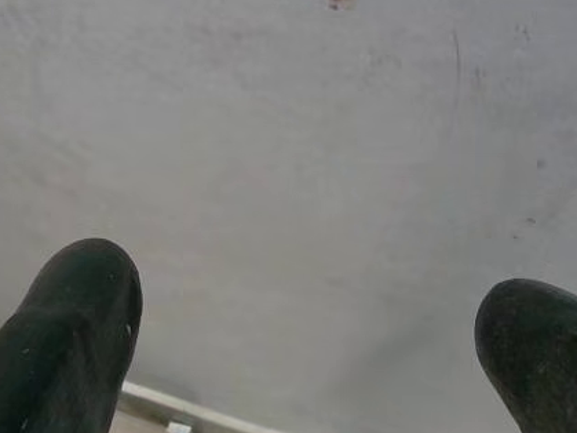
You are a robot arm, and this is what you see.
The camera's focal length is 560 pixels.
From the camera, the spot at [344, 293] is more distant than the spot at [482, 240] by 8.6 cm.
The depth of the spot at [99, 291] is 8.5 cm.
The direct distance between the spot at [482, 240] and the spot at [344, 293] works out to 13.4 cm.
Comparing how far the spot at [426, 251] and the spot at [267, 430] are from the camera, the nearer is the spot at [426, 251].
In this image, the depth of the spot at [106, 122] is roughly 44.4 cm.
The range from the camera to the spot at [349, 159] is 39.2 cm.
